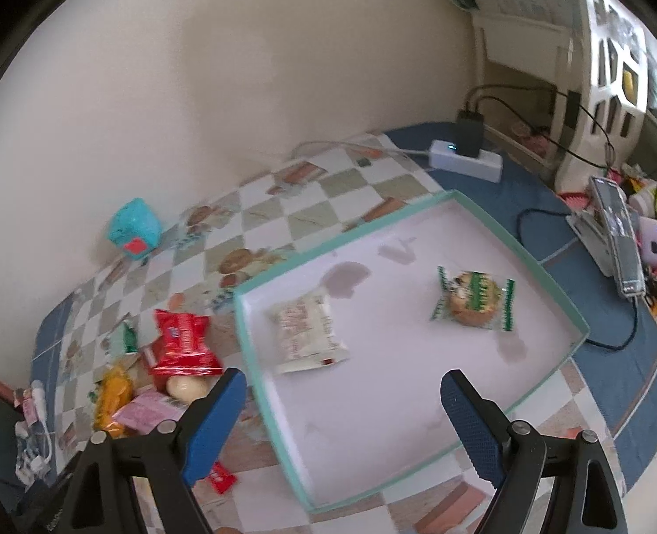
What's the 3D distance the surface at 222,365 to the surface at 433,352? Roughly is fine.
~22 centimeters
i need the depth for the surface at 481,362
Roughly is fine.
~20 centimeters
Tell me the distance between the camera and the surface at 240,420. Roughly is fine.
~22 centimeters
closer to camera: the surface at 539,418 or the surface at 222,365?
The surface at 539,418
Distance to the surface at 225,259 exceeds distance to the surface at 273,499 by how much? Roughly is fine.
~20 centimeters
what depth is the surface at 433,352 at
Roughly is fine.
~22 centimeters
